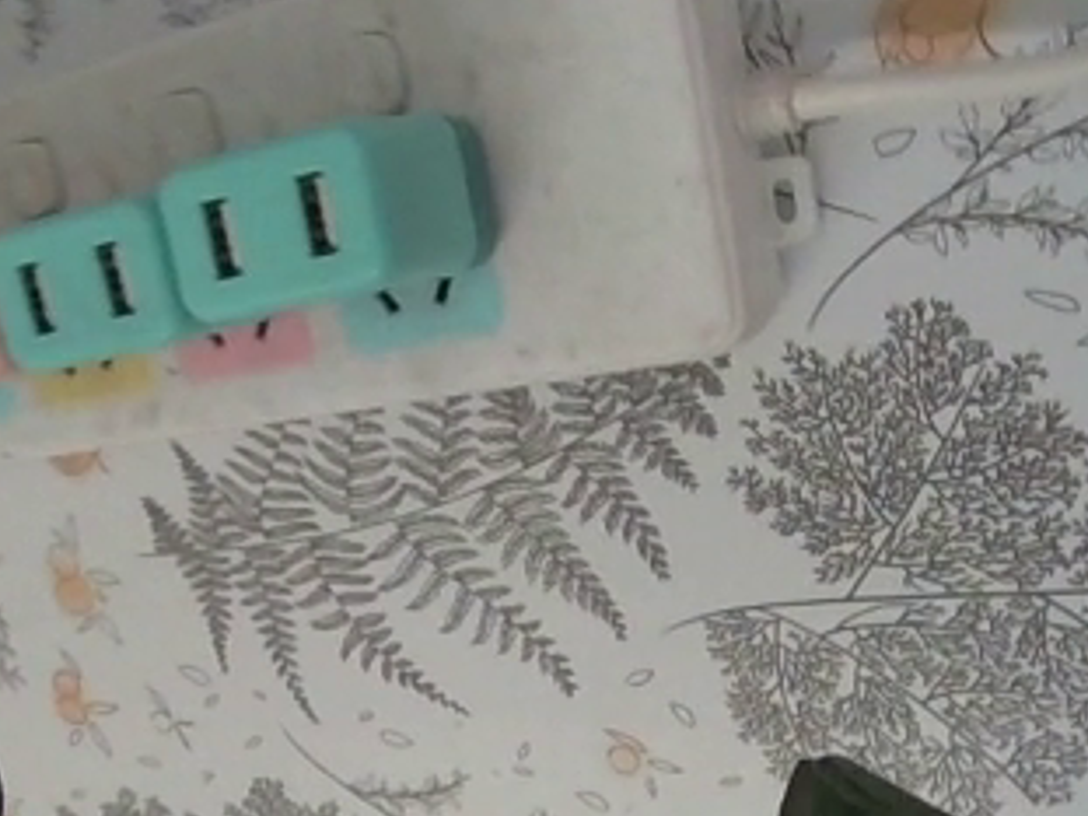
Which direction on screen, down or up, brings the plug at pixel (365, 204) to the power strip?
Answer: up
which way does the power strip need to move to get to the plug? left or right?
Answer: left
For grasp planning: is the width of the plug less than 1 cm? Answer yes or no.
Answer: no
